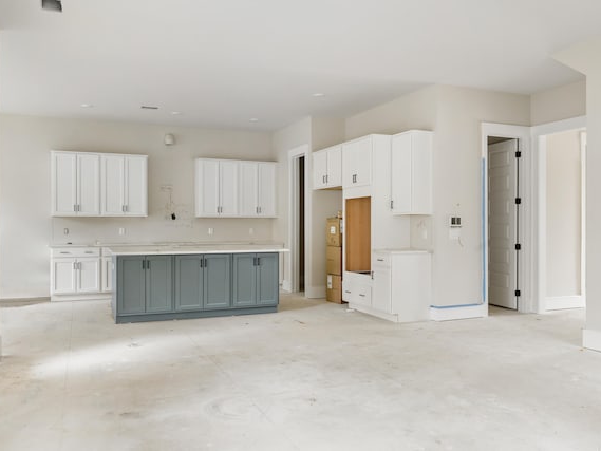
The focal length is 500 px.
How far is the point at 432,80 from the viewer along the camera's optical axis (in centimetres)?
606

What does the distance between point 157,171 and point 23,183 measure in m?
2.10

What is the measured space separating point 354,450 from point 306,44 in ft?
12.1

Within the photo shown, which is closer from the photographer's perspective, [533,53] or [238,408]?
[238,408]

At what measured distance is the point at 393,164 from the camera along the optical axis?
6.32 meters

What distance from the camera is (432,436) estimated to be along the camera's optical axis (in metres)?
2.80

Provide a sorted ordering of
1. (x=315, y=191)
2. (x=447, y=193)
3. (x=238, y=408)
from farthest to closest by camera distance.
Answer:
1. (x=315, y=191)
2. (x=447, y=193)
3. (x=238, y=408)

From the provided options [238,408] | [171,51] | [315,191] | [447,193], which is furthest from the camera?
[315,191]

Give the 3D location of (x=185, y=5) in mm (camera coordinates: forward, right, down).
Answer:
(3985, -918, -1751)

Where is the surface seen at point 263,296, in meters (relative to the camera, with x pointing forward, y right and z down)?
(6.61, -0.49, 0.94)

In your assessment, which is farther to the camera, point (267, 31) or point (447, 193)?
point (447, 193)

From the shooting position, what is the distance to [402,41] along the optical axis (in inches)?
189

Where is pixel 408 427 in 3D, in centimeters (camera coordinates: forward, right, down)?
(294, 63, 118)

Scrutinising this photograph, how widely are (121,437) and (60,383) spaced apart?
125 centimetres

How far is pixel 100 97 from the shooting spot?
6849 millimetres

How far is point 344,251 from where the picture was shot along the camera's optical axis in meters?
7.02

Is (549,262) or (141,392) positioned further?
(549,262)

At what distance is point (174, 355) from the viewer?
4.55 meters

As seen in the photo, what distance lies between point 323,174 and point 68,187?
4050mm

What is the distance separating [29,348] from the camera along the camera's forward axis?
4.86m

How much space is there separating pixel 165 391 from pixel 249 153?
21.2ft

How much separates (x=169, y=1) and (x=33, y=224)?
5546mm

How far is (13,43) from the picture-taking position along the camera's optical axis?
190 inches
